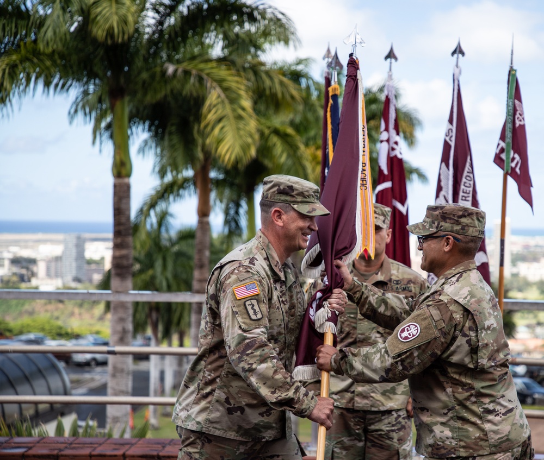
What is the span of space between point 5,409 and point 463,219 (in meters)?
11.2

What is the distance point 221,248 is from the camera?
26609 mm

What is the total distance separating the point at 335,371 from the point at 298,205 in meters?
0.85

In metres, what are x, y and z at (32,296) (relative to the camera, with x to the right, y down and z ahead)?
(-1.79, 0.50, 4.59)

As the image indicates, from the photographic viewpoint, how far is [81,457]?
4371 mm

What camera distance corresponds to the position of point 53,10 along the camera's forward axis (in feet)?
29.6

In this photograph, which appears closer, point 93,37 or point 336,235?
point 336,235

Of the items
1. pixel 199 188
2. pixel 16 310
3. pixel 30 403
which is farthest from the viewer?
pixel 16 310

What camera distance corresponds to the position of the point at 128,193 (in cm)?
1163

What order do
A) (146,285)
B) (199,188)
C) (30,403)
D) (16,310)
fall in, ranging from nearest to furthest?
(30,403) → (199,188) → (146,285) → (16,310)

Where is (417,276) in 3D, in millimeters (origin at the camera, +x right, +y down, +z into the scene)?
(961, 305, 4051)

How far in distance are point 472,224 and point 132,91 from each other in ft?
31.1

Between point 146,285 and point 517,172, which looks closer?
point 517,172

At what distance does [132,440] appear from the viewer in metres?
4.71

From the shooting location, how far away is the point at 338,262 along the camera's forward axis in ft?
11.1

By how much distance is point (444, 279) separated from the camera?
2.85 m

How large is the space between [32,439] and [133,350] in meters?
1.16

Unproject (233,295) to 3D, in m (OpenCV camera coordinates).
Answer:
(-0.17, 0.29, 2.70)

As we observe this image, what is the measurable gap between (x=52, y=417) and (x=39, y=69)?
10410 mm

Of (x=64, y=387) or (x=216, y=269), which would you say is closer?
(x=216, y=269)

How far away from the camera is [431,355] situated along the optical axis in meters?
2.69

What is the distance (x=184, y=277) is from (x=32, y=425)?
19296 millimetres

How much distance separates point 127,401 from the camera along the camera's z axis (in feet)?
14.9
